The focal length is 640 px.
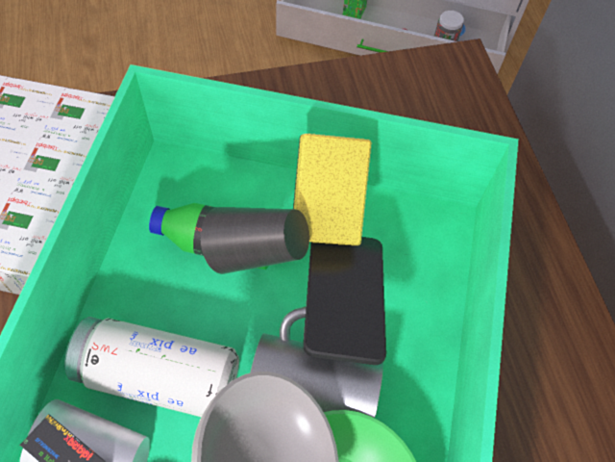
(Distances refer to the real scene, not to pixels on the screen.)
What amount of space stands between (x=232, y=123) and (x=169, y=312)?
0.701 feet

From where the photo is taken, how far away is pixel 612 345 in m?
0.665

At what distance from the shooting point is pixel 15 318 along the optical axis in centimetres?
52.5

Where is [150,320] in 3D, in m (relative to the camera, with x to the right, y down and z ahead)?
(-0.161, 0.091, 0.652)

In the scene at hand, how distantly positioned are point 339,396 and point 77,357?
0.236 meters

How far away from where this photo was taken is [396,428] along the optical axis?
24.06 inches

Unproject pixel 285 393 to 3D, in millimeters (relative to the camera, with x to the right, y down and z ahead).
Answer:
(-17, 129, 513)

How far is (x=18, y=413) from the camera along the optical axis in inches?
22.09

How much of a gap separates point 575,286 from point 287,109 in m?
0.356

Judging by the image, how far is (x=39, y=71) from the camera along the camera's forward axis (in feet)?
6.572

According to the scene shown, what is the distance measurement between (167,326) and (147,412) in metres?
0.087

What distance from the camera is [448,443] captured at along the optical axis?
1.991 ft

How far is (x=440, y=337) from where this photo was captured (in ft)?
2.157

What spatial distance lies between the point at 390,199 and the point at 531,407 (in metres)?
0.261

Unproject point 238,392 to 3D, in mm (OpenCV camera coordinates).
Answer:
(-53, 124, 492)

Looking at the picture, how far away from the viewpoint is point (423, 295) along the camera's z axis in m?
0.679

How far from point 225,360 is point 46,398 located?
0.188 metres

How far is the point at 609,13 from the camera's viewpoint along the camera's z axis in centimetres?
74.4
